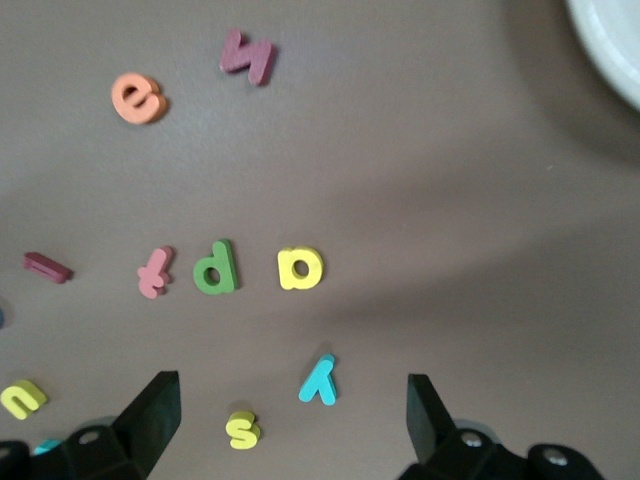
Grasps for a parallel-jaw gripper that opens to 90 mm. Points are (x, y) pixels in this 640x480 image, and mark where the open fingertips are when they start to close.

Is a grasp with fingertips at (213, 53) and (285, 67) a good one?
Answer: Yes

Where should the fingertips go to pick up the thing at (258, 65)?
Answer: [[207, 44], [290, 75]]

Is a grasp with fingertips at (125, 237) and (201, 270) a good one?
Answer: No

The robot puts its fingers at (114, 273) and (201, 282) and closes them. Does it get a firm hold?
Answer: No

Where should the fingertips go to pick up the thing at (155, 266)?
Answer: [[149, 326], [168, 207]]

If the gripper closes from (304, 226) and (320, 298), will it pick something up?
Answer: Yes

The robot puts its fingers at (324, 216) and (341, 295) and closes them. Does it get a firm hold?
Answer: No

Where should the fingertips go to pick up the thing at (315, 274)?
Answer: [[263, 267], [341, 264]]

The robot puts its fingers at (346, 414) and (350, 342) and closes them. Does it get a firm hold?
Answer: No

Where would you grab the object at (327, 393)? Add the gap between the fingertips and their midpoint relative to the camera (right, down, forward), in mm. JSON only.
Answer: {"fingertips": [[281, 372], [359, 383]], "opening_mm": 50, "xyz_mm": [-1, 88, 248]}

